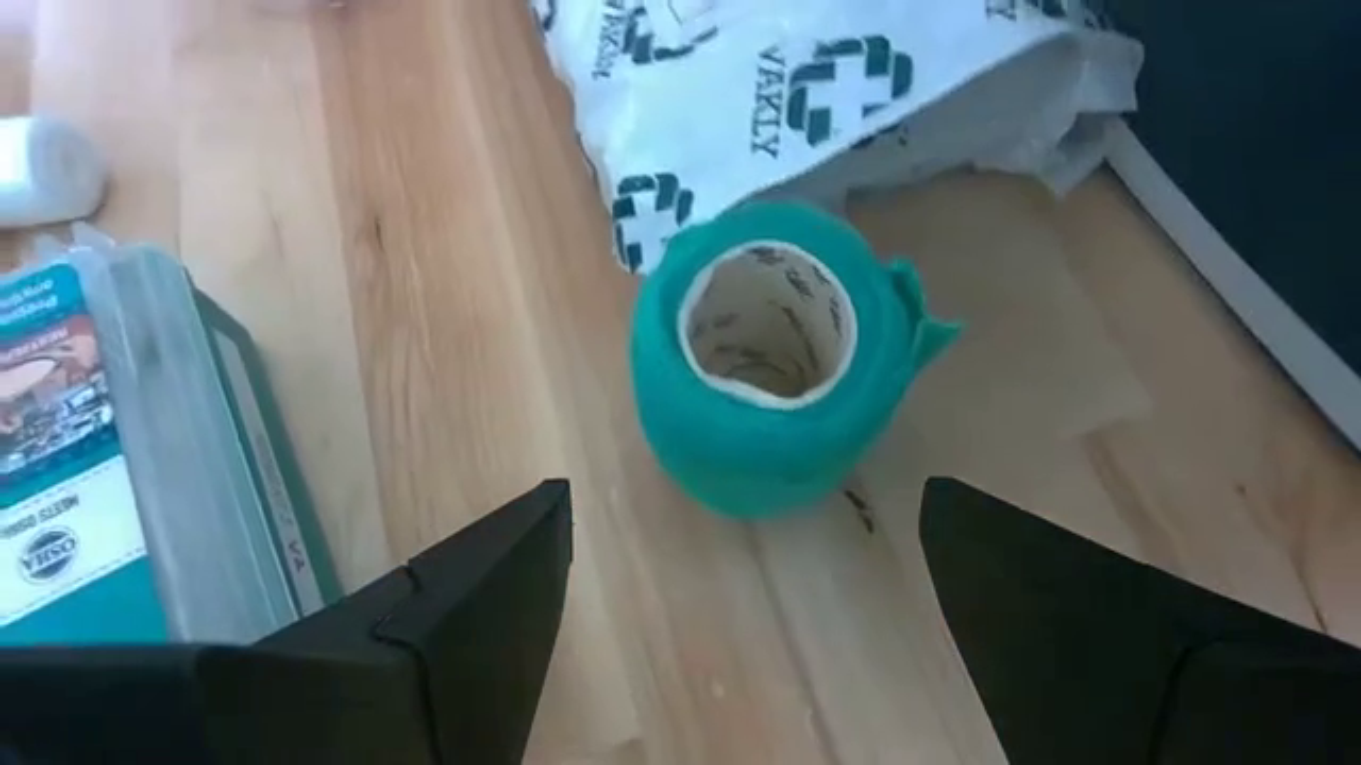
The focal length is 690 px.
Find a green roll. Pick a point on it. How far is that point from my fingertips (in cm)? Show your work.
Where the fingertips would meet: at (751, 506), depth ≈ 10.9 cm
Green roll: at (787, 332), depth ≈ 12.5 cm
Ahead = object depth - fingertip depth = 12.5 - 10.9 = 1.6 cm
Right of the fingertips ≈ 0.8 cm
Down from the fingertips ≈ -2.9 cm
Distance = sqrt(ahead^2 + right^2 + down^2) = sqrt(1.6^2 + 0.8^2 + (-2.9)^2) = 3.4 cm
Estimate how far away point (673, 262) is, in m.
0.118
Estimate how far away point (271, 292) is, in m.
0.181
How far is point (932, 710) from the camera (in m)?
0.136
